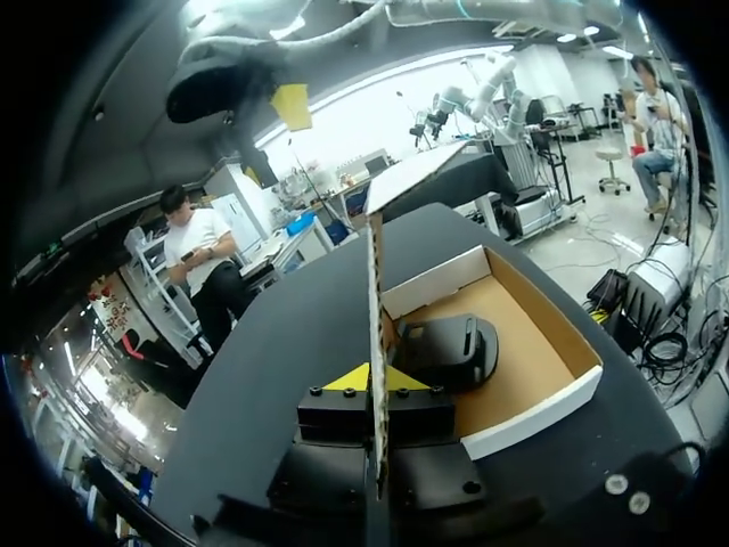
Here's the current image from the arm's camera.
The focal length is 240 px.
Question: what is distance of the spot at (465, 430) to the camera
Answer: About 14.6 cm.

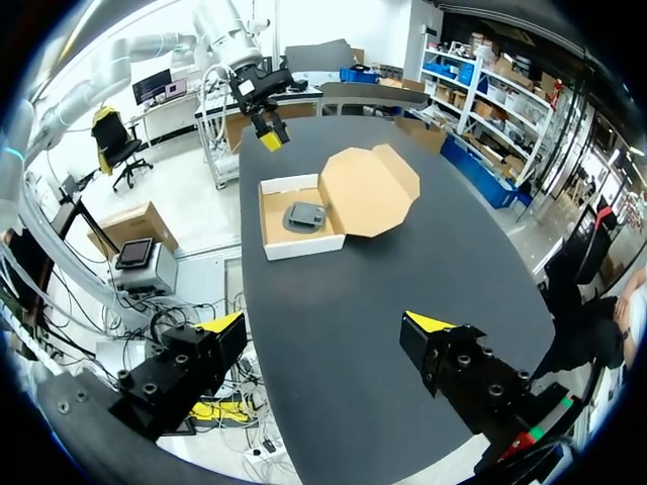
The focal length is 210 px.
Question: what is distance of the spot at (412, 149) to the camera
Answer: About 72.4 cm.

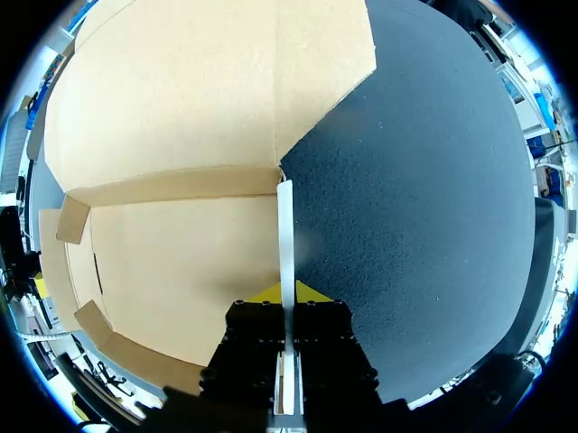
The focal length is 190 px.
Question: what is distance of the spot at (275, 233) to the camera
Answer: About 10.7 cm.

